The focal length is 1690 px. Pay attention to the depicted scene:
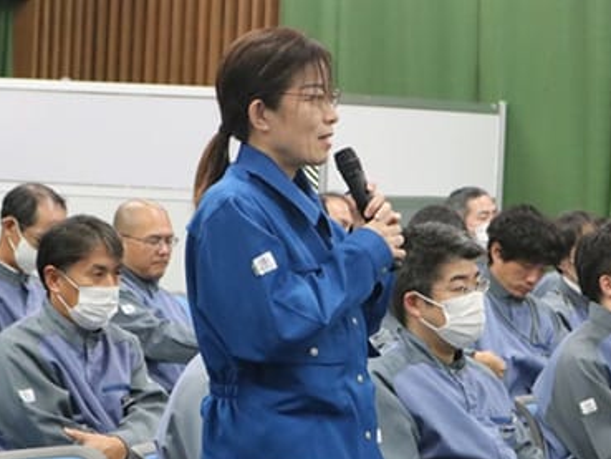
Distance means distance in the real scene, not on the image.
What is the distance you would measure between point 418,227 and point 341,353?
4.56ft

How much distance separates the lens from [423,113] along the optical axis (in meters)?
8.77

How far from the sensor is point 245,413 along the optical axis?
8.66 feet

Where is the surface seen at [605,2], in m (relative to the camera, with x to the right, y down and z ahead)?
(1.64, -1.24, 9.21)

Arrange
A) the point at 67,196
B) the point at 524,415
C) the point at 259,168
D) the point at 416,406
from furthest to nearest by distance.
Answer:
1. the point at 67,196
2. the point at 524,415
3. the point at 416,406
4. the point at 259,168

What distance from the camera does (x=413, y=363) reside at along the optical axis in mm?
3875

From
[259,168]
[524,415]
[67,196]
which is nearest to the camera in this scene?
[259,168]

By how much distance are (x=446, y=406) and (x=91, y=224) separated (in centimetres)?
148

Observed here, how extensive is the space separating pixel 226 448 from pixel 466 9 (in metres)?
7.40

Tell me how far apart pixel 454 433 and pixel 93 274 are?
144 centimetres

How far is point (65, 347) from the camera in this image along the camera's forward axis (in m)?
4.75

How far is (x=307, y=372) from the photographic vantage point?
103 inches

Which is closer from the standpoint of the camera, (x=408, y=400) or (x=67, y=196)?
(x=408, y=400)

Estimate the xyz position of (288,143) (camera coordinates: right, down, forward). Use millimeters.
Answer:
(-26, -137, 2694)

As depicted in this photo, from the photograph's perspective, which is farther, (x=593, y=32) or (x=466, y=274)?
(x=593, y=32)

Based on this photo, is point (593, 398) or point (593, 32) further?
point (593, 32)

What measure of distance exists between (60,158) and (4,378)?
4.01 meters

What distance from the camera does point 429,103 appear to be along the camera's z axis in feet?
29.0

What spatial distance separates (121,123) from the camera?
8.43m

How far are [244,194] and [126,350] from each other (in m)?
2.40

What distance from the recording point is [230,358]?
265 centimetres

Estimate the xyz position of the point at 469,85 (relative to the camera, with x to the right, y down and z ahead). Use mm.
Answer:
(956, -841, 9842)

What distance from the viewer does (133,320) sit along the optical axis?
569 centimetres
